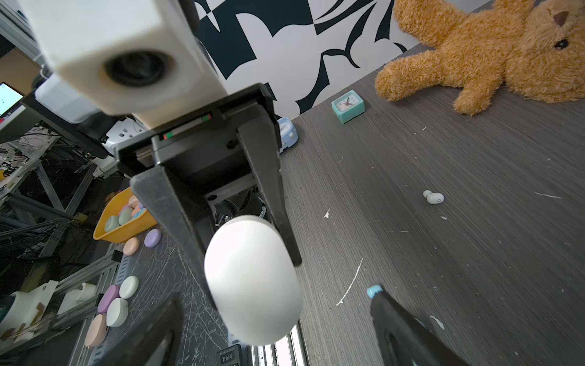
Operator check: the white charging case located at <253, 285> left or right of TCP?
Left.
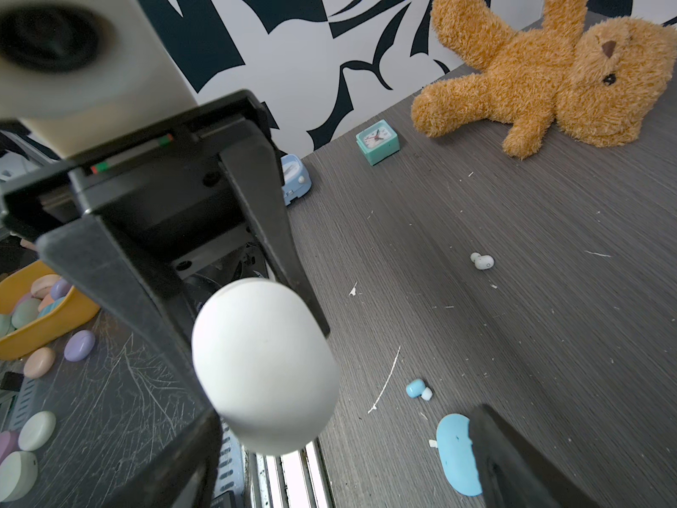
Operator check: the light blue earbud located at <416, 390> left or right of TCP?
Right.
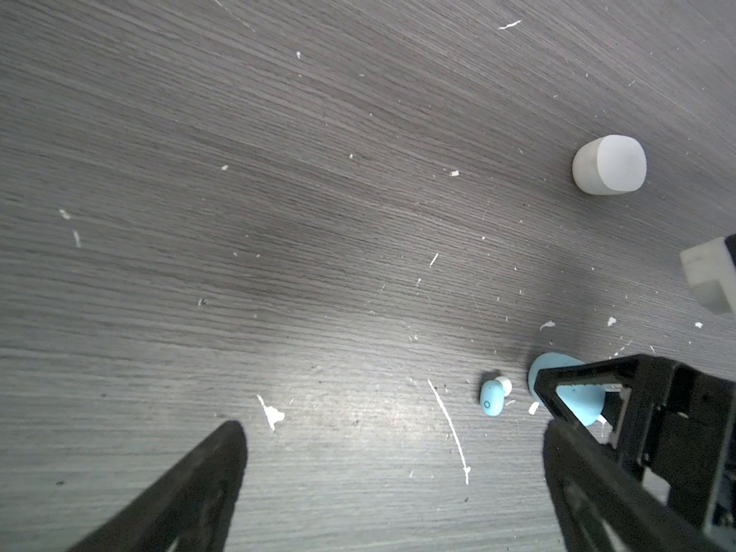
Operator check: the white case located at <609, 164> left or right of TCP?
Right.
